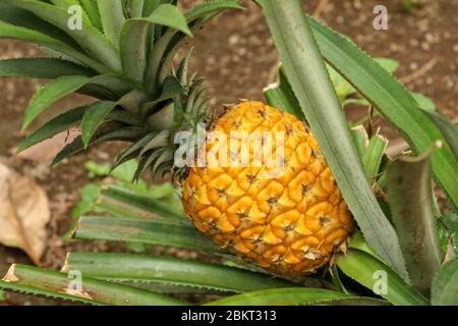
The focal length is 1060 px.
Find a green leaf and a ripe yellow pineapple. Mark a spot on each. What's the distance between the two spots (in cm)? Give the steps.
Green leaf: pixel (169, 271), depth: about 97.5 cm
Ripe yellow pineapple: pixel (271, 204), depth: about 90.3 cm
Difference in the image plane: about 11.1 cm
Depth difference = 97.5 - 90.3 = 7.2 cm
Distance = sqrt(difference in the image plane^2 + depth difference^2) = sqrt(11.1^2 + 7.2^2) = 13.2 cm
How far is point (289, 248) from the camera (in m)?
0.922
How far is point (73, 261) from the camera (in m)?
0.987
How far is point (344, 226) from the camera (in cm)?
93.1
